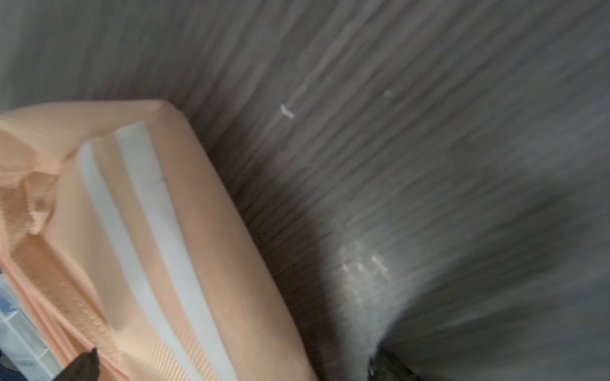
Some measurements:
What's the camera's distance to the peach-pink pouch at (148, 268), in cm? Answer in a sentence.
In camera coordinates, the peach-pink pouch at (148, 268) has a depth of 7.0 centimetres.

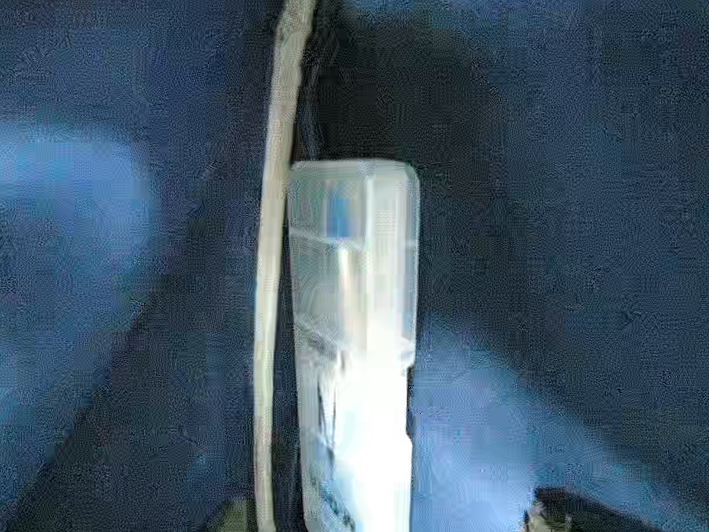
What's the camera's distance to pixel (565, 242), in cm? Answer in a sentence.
In camera coordinates, pixel (565, 242) has a depth of 8.2 centimetres.

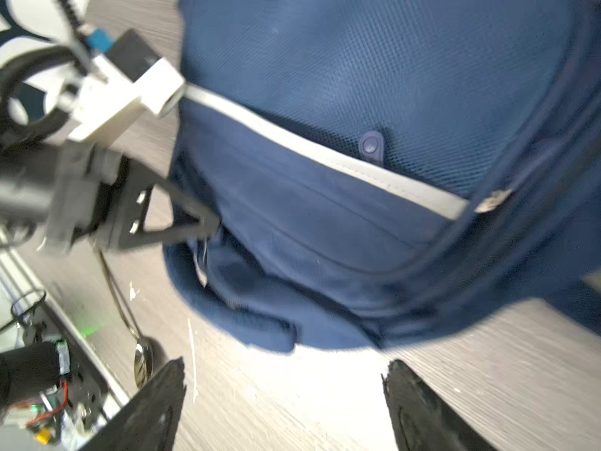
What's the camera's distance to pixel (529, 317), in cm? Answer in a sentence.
In camera coordinates, pixel (529, 317) has a depth of 17.2 centimetres.

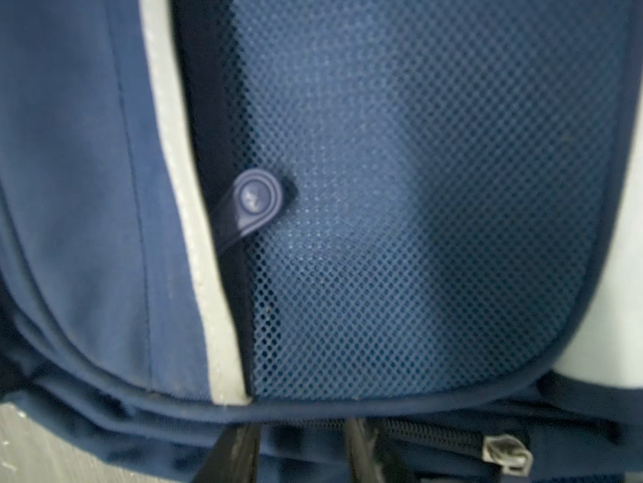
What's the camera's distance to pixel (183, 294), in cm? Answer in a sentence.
In camera coordinates, pixel (183, 294) has a depth of 6.9 centimetres.

